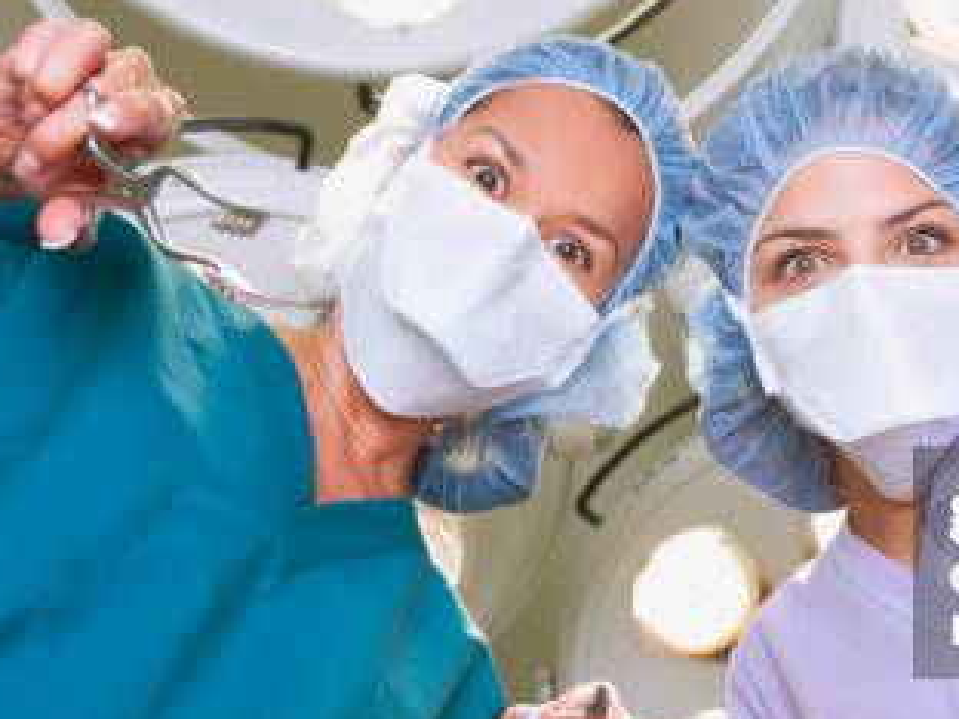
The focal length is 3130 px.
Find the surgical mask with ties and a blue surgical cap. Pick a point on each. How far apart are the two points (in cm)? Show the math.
Surgical mask with ties: pixel (886, 361), depth ~ 168.7 cm
Blue surgical cap: pixel (748, 185), depth ~ 176.0 cm
Offset in the image plane ~ 12.3 cm
Depth offset = 176.0 - 168.7 = 7.3 cm
Total distance = sqrt(offset in the image plane**2 + depth offset**2) = sqrt(12.3**2 + 7.3**2) = 14.3 cm
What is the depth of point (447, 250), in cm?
171.3
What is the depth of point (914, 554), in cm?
176.8
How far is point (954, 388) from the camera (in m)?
1.704
